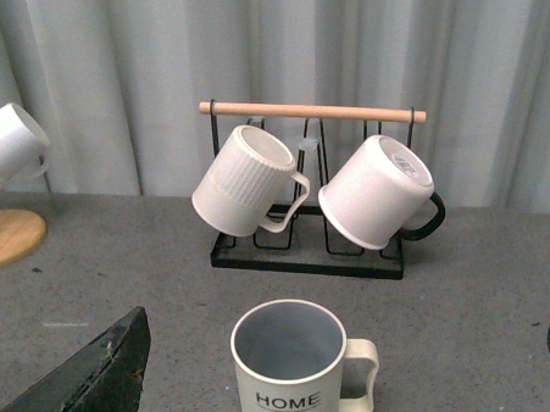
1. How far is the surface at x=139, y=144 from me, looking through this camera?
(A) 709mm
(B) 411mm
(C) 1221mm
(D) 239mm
A
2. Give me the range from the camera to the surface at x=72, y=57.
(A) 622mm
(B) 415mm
A
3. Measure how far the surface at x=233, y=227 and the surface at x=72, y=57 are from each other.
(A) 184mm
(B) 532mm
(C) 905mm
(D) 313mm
D
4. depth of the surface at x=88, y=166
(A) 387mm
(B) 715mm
B
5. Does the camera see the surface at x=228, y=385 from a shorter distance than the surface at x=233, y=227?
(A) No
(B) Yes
B
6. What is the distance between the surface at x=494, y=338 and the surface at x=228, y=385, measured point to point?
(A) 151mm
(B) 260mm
B
